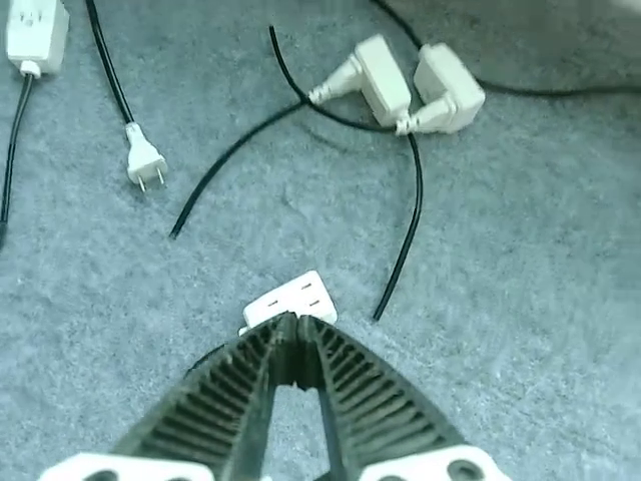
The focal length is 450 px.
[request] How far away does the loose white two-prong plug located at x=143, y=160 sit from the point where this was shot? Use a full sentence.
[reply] The depth of the loose white two-prong plug located at x=143, y=160 is 288 millimetres.
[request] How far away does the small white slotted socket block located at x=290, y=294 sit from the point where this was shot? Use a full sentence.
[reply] The depth of the small white slotted socket block located at x=290, y=294 is 260 millimetres.
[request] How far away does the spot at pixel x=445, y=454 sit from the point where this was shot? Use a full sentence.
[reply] The depth of the spot at pixel x=445, y=454 is 76 millimetres.
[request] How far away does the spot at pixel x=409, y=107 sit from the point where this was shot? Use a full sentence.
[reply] The depth of the spot at pixel x=409, y=107 is 309 millimetres.
